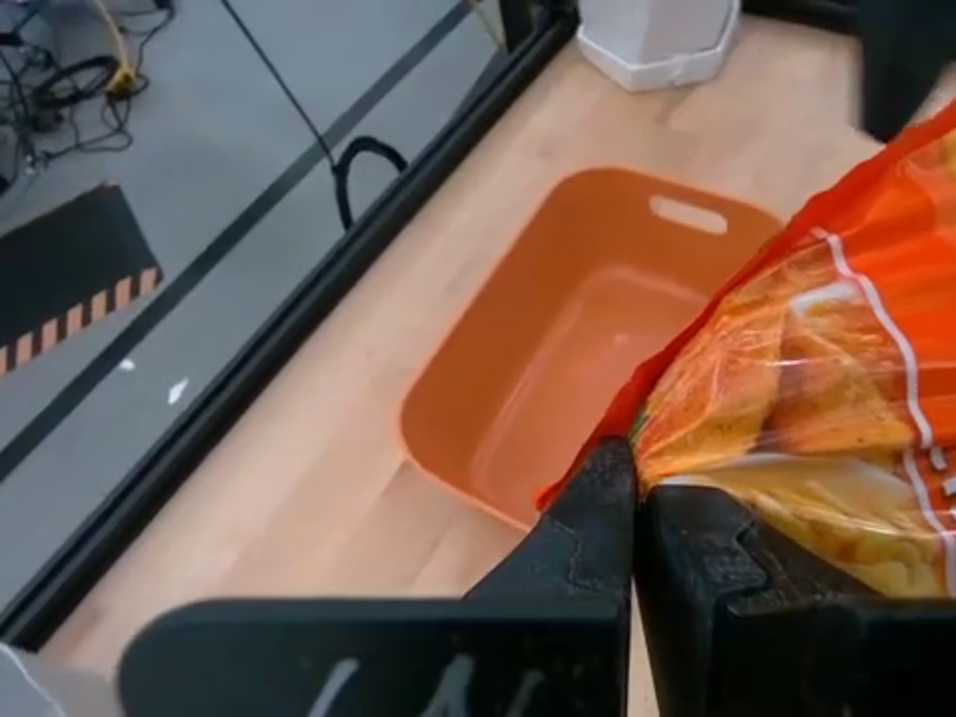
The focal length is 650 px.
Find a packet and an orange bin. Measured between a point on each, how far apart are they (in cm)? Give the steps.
Packet: pixel (929, 387), depth: about 9.4 cm
Orange bin: pixel (632, 245), depth: about 39.9 cm
Gap in the image plane: about 7.8 cm
Depth gap = 39.9 - 9.4 = 30.5 cm
Distance = sqrt(gap in the image plane^2 + depth gap^2) = sqrt(7.8^2 + 30.5^2) = 31.5 cm
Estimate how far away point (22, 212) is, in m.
1.84
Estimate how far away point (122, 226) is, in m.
1.76
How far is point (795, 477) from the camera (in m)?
0.09
